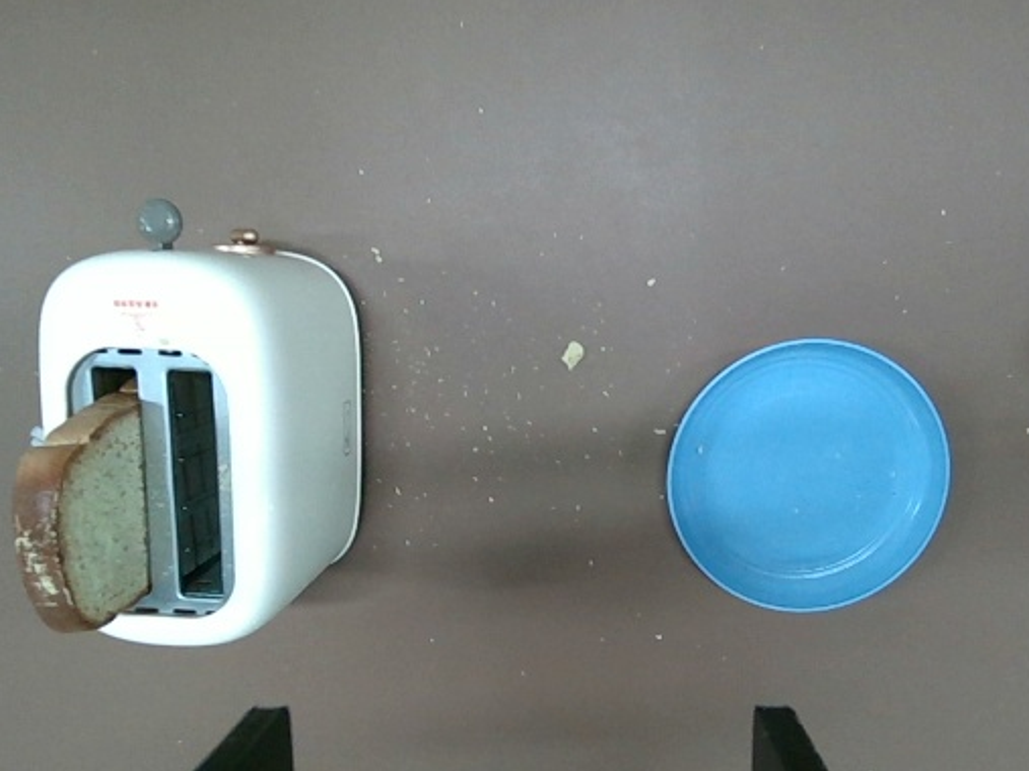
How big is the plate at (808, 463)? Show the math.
Actual span ≈ 19.8 cm
Edges: (668, 474), (948, 474)
Apparent span = 948 − 668 = 280 px
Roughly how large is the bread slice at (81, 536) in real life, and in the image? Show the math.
Actual span ≈ 10.6 cm
Edges: (75, 415), (86, 630)
Apparent span = √((86 − 75)² + (630 − 415)²) = 215 px
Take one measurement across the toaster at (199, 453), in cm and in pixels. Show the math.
Actual span ≈ 21.8 cm
Edges: (199, 252), (199, 644)
Apparent span = 644 − 252 = 392 px
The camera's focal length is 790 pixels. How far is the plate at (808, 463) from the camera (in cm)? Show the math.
Distance from the camera = focal length × actual span / apparent span = 790 × 19.8 / 280 = 55.9 cm
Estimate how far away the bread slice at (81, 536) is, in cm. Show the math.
Distance from the camera = focal length × actual span / apparent span = 790 × 10.6 / 215 = 38.9 cm
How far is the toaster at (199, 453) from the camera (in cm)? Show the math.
Distance from the camera = focal length × actual span / apparent span = 790 × 21.8 / 392 = 43.9 cm
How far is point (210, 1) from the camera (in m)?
0.531
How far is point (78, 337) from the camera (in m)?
0.413
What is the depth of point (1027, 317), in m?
0.552
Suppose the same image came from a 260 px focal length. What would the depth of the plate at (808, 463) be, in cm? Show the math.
Distance from the camera = focal length × actual span / apparent span = 260 × 19.8 / 280 = 18.4 cm
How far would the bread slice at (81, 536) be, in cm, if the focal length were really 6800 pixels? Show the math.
Distance from the camera = focal length × actual span / apparent span = 6800 × 10.6 / 215 = 335.3 cm
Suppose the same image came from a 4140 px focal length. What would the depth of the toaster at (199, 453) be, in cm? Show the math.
Distance from the camera = focal length × actual span / apparent span = 4140 × 21.8 / 392 = 230.2 cm
